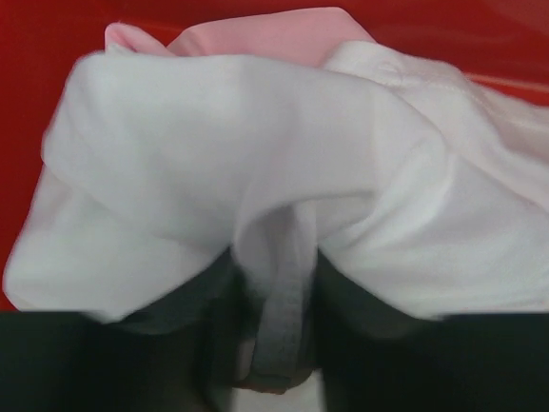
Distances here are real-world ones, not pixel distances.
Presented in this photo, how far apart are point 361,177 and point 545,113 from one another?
0.406 feet

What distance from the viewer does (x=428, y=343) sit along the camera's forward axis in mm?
34

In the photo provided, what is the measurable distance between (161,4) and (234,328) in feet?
0.652

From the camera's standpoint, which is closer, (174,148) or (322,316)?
(322,316)

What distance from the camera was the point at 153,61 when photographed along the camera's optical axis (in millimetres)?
135

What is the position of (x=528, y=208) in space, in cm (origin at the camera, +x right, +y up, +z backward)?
(9.5, -0.1, -13.7)

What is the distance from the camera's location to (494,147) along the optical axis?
0.151 m

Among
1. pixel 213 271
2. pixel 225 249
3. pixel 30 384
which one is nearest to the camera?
pixel 30 384

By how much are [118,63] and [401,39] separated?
0.460 ft

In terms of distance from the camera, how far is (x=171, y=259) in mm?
142

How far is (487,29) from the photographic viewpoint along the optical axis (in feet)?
0.560

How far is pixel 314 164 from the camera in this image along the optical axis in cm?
12.5

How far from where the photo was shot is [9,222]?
20.3cm

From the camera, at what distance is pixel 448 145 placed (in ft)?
0.452

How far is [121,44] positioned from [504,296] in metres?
0.201

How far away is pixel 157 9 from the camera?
0.734ft

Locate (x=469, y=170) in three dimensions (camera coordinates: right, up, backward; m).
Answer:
(0.072, 0.013, -0.136)

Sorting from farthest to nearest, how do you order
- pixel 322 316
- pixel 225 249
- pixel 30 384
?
pixel 225 249, pixel 322 316, pixel 30 384

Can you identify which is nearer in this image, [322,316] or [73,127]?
[322,316]

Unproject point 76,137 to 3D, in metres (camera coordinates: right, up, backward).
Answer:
(-0.075, 0.026, -0.140)

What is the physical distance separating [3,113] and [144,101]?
104 millimetres

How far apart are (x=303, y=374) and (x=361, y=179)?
67 millimetres

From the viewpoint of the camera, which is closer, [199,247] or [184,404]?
[184,404]
